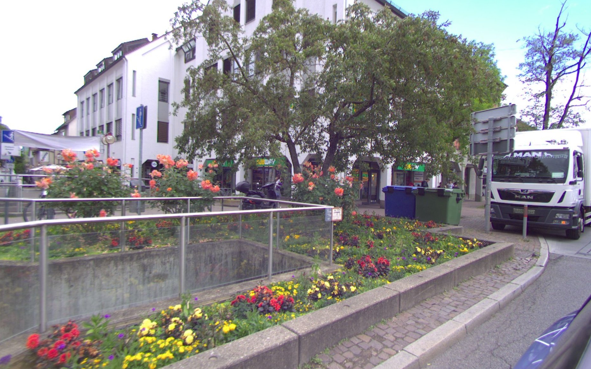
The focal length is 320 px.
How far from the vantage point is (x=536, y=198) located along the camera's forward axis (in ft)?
31.8

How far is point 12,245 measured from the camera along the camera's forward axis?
18.0ft

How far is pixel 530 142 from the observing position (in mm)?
10345

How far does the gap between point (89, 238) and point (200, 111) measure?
4.82 m

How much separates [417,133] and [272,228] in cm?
388

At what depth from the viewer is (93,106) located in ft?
105

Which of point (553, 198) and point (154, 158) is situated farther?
point (154, 158)

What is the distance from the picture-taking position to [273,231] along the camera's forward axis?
7383 millimetres

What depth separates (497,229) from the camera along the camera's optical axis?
10427 millimetres

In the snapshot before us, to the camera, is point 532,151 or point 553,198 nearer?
point 553,198

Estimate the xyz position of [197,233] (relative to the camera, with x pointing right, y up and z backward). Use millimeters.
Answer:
(-2127, -1027, -6854)

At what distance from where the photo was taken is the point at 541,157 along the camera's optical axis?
1125 cm

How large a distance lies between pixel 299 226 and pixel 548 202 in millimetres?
7414

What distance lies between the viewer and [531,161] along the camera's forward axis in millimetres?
11198

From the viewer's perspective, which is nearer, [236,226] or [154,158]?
[236,226]

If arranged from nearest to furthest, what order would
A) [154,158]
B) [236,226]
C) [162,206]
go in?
[162,206] < [236,226] < [154,158]

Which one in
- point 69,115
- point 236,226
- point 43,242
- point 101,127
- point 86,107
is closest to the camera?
point 43,242

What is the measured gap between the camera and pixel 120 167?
665 centimetres

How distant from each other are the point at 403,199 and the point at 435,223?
164 cm

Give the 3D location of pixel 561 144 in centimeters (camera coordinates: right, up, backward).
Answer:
(776, 112, -937)

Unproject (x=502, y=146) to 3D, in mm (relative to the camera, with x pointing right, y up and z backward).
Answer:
(6316, 1128, -9775)

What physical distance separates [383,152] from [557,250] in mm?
4685

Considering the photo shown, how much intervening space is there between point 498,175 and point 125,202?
10795 mm
